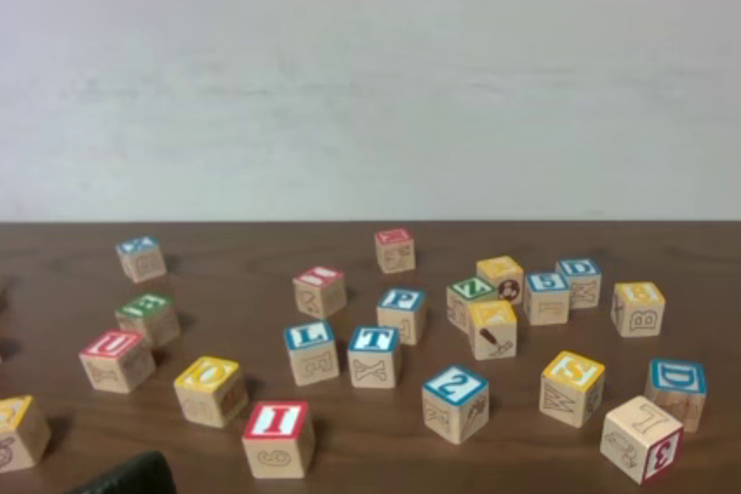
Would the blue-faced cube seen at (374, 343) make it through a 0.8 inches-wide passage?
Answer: no
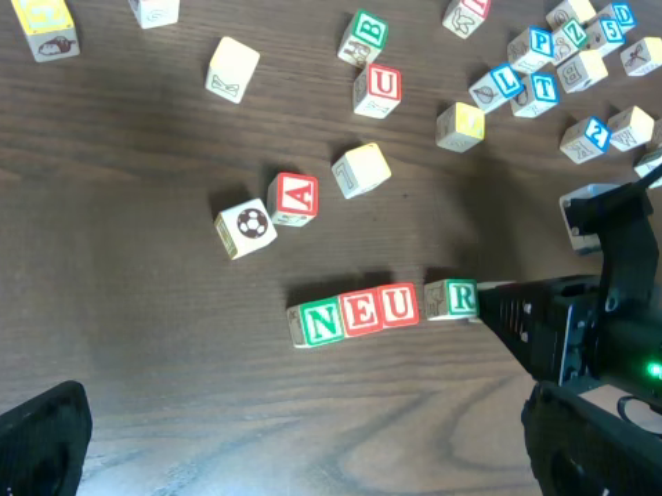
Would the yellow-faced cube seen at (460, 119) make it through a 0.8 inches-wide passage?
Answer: no
